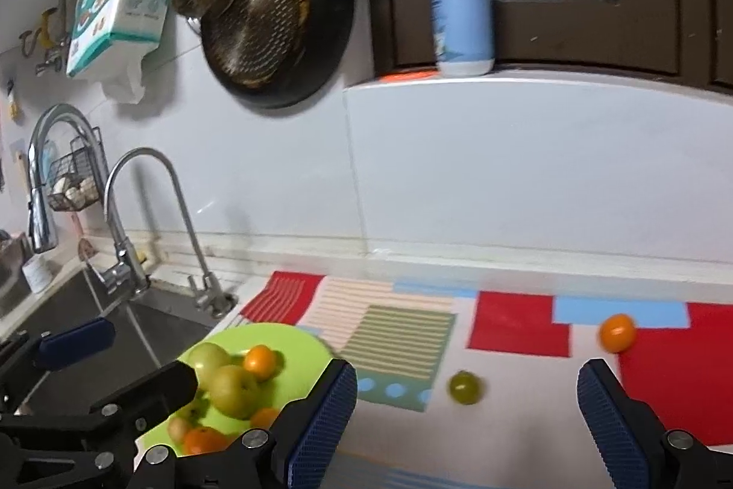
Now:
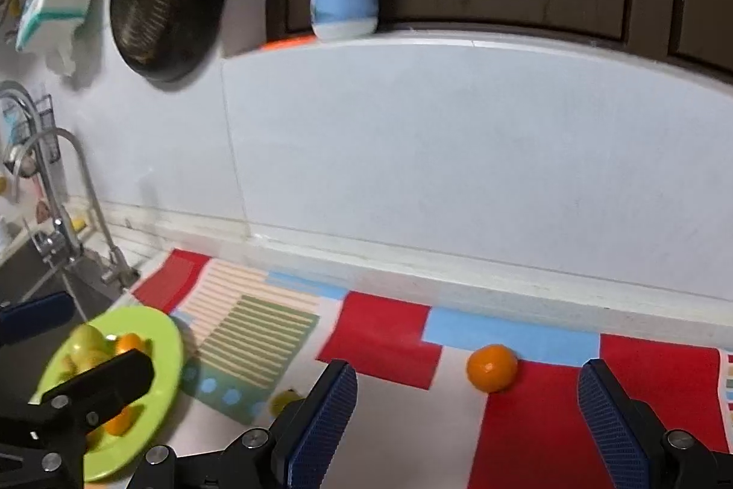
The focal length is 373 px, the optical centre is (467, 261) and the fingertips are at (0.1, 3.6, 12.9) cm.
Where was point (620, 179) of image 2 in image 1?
[688, 181]
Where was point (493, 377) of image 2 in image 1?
[621, 338]
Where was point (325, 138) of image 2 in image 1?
[455, 160]
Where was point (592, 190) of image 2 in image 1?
[669, 192]
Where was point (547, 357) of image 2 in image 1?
[651, 324]
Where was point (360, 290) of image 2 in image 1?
[488, 289]
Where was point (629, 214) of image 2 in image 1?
[696, 208]
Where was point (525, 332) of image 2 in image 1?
[632, 306]
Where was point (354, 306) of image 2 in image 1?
[487, 302]
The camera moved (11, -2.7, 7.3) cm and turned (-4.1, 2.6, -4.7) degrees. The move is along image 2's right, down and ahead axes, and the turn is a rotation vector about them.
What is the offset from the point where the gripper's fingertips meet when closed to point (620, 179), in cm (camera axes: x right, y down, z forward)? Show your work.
In image 1: (688, 181)
Lens distortion: too large to triangulate
Estimated depth ≈ 27.0 cm
Right of the camera ≈ 12.1 cm
Down from the camera ≈ -6.5 cm
From the fingertips = (right, down, depth) - fingertips = (12.1, -6.5, 27.0) - (0.1, 3.6, 12.9) = (12.0, -10.1, 14.1) cm
Between the fingers? no
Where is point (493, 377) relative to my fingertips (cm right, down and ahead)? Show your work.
In image 1: (621, 338)
Lens distortion: too large to triangulate
Estimated depth ≈ 27.2 cm
Right of the camera ≈ 2.0 cm
Down from the camera ≈ 8.7 cm
From the fingertips = (right, down, depth) - fingertips = (2.0, 8.7, 27.2) - (0.1, 3.6, 12.9) = (1.9, 5.1, 14.3) cm
Between the fingers? no
